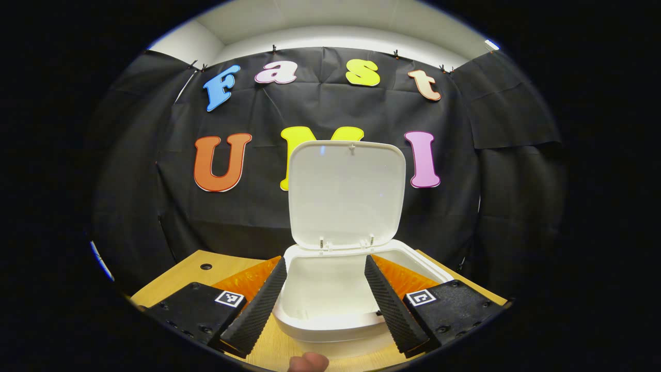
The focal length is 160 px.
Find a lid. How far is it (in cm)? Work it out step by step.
Position in the image: (347, 173)
Edges: (288, 193), (403, 197)
Apparent size = sqrt((403 - 288)^2 + (197 - 193)^2) = 115 px
True size ≈ 17.5 cm
Depth = focal length * true size / apparent size = 160 * 17.5 / 115 = 24.3 cm
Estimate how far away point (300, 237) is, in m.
0.24
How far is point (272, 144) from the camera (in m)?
0.61
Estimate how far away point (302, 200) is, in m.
0.24
